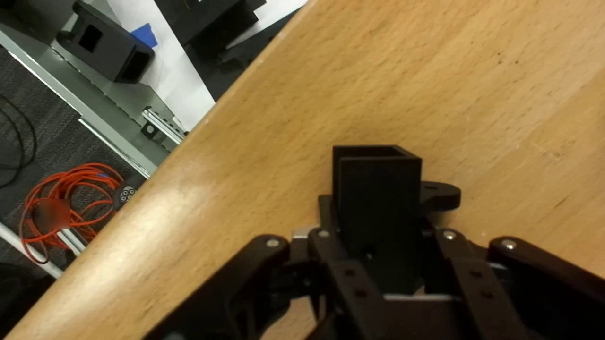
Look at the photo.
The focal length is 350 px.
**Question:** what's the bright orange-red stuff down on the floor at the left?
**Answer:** it looks like a loosely coiled cable or cord.

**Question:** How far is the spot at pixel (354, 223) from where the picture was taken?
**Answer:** 0.139 m.

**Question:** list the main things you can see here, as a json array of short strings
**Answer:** ["wooden tabletop", "black gripper", "black block", "coiled cable", "black part with a rectangular hole", "blue tape", "dark floor"]

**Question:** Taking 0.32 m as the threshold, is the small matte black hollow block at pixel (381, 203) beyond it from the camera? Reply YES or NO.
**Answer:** NO.

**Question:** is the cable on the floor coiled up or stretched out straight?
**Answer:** loosely coiled up

